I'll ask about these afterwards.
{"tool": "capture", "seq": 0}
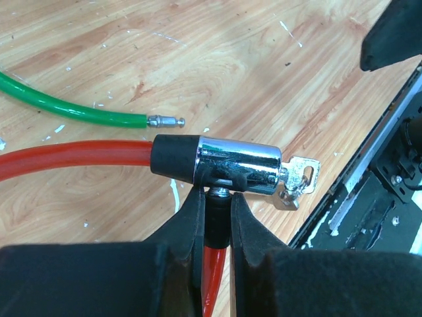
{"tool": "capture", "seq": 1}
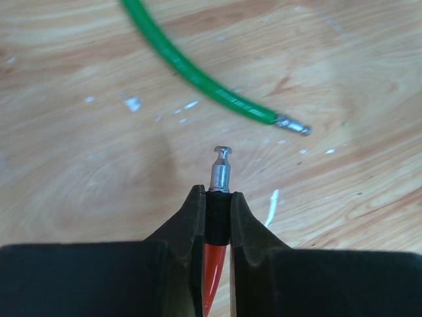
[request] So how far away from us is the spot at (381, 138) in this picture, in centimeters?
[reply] about 25.1 cm
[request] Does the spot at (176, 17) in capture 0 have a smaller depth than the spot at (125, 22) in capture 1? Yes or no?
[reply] no
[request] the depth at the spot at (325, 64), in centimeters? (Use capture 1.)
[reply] about 23.3 cm
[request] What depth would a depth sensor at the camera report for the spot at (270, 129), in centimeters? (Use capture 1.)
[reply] about 22.7 cm
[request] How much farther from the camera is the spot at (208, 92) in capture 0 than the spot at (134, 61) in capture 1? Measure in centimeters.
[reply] 8.8 cm
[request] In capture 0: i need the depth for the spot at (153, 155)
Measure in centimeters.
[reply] about 13.3 cm
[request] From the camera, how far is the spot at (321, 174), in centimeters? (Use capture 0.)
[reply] about 31.6 cm
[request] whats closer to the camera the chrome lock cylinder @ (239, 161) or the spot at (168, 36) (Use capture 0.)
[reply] the chrome lock cylinder @ (239, 161)
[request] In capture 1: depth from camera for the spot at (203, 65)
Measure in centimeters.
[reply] about 21.2 cm
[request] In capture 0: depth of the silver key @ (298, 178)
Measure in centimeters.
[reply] about 13.4 cm
